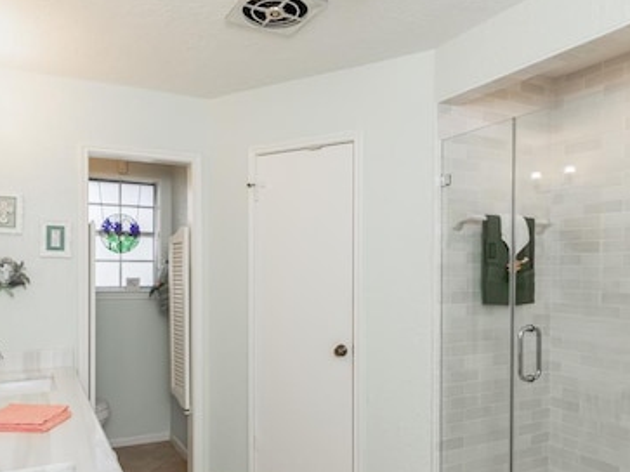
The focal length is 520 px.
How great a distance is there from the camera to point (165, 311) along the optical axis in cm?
403

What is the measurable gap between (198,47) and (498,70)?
1372 mm

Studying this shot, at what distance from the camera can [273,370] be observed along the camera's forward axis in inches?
118

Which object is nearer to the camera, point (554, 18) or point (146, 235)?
point (554, 18)

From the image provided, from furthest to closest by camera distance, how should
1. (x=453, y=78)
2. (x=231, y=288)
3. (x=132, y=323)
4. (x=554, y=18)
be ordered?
(x=132, y=323) > (x=231, y=288) > (x=453, y=78) > (x=554, y=18)

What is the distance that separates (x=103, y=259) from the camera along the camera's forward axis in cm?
393

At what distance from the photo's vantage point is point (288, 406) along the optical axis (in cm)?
295

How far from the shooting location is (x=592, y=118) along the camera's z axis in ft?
9.28

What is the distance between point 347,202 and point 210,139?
1.03 m

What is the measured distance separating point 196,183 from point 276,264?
2.44ft

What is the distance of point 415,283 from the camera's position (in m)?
2.65

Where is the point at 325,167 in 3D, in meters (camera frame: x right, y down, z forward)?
(0.05, -0.37, 2.94)

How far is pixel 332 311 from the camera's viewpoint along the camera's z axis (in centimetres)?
286

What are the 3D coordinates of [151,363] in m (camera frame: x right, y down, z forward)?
(-1.30, 1.01, 3.99)

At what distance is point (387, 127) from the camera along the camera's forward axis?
2.79 meters

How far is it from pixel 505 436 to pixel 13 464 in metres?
2.30

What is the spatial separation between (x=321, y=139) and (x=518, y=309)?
1.37 meters

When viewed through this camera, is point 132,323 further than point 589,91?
Yes

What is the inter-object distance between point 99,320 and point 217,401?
1262mm

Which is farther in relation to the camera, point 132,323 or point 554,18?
point 132,323

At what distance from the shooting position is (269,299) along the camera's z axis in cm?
304

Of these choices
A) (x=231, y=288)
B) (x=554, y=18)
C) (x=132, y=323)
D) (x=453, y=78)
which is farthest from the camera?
(x=132, y=323)

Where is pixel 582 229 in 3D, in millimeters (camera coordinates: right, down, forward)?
(1378, -20, 2870)
